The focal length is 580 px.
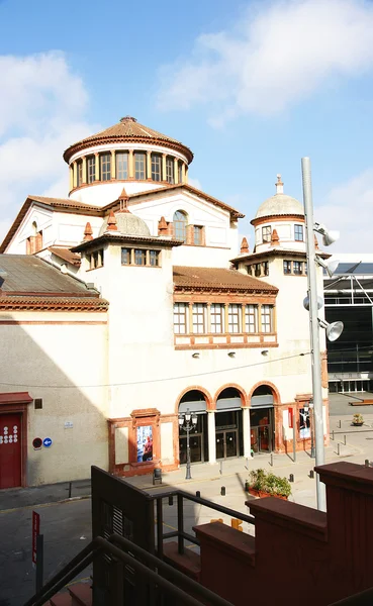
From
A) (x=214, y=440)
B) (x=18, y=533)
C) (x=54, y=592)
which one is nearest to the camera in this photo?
(x=54, y=592)

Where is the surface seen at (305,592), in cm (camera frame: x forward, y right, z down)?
(544, 112, 272)

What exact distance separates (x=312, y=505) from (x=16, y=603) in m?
13.4

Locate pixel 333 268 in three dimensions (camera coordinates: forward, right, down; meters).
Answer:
(15.83, 4.00, -0.95)

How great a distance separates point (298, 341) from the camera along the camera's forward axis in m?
37.9

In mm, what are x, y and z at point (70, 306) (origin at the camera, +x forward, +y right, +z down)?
(30031, -6016, 183)

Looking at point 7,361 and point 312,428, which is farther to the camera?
point 312,428

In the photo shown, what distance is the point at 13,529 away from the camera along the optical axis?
73.4ft

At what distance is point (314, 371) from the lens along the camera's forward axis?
15352mm

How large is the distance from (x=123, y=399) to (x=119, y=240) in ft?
28.0

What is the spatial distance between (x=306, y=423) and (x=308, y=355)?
4469mm

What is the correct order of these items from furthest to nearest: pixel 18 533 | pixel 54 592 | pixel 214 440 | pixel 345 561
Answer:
pixel 214 440 > pixel 18 533 > pixel 54 592 > pixel 345 561

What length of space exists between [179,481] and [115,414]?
4.77 meters

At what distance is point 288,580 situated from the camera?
18.5 feet

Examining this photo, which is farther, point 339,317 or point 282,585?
point 339,317

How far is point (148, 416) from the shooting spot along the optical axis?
3161 cm

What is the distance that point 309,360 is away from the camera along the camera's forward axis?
38.1 m

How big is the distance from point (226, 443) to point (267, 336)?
23.4 feet

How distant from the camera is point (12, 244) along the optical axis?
152 feet

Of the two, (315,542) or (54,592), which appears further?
(54,592)

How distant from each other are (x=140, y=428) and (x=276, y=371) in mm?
10222

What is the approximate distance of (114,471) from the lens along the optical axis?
30.1 m

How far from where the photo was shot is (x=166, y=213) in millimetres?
40000
